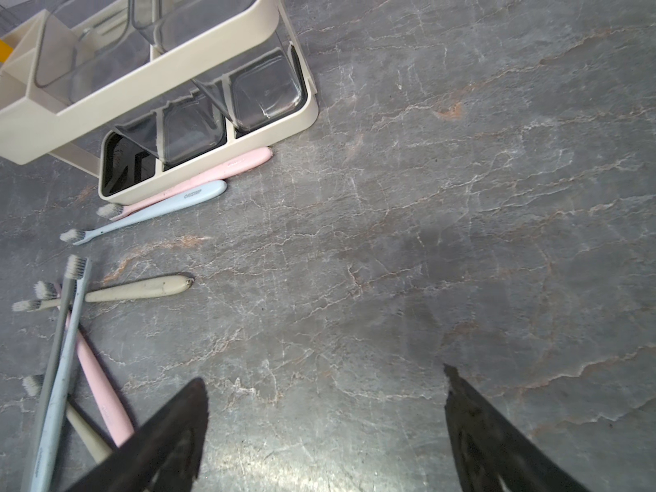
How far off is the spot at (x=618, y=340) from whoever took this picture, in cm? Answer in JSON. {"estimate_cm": 15.2}
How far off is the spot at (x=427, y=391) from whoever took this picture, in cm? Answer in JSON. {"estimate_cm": 17.0}
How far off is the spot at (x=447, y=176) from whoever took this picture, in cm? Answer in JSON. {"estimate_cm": 19.9}
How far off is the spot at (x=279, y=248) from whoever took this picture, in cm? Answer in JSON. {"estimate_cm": 22.2}
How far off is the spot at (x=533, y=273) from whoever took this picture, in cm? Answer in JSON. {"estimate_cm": 17.0}
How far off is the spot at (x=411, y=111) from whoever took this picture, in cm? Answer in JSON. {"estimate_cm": 22.0}
